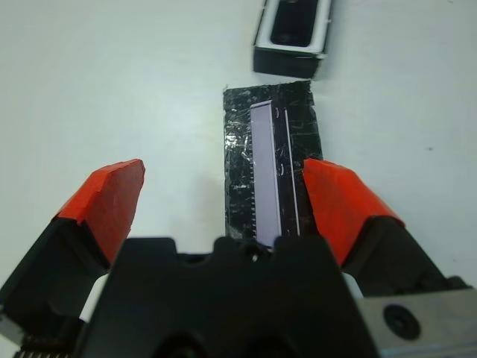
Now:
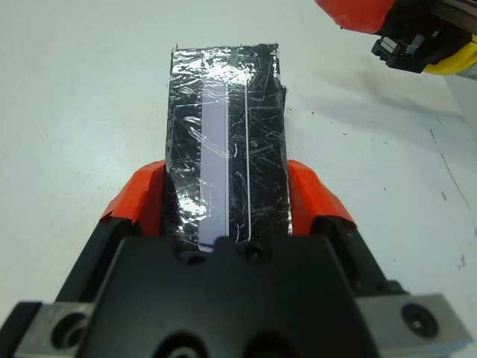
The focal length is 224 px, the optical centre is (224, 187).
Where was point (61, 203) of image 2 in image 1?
[187, 74]
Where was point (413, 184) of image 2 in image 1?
out of view
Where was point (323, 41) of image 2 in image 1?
out of view
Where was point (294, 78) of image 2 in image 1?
out of view
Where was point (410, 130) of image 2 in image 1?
out of view
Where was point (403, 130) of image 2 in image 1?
out of view
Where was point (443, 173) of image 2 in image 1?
out of view
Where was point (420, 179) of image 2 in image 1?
out of view
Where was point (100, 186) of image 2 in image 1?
[209, 61]
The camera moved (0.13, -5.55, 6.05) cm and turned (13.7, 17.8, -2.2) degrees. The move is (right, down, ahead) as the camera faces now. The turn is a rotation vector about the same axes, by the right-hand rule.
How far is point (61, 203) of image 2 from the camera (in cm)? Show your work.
Match in image 1: (187, 74)
Lens distortion: small
Corrected for the turn = (187, 74) rotated by (-13.7, -17.8, 2.2) degrees = (120, 125)
Disparity in y = 125 - 203 = -78 px
Pixels from centre = 125 - 187 = -62 px
Depth = (focal length * move down - pixels from centre * move ahead) / disparity = (224 * (-5.55) - (-62) * 6.05) / (-78) = (-1243.2 - (-375.1)) / (-78) = -868.1 / (-78) = 11.1 cm
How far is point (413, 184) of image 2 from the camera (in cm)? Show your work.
Match in image 1: out of view, so can't triangulate
Estimated depth ~ 16.2 cm
